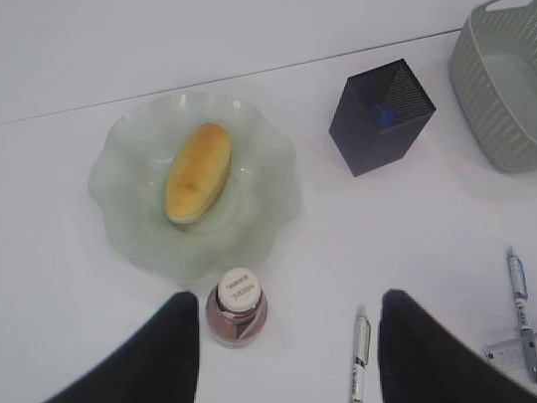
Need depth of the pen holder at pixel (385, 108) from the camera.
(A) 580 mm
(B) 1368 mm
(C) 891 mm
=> (A) 580 mm
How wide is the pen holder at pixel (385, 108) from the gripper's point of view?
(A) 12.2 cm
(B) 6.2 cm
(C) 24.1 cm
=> (A) 12.2 cm
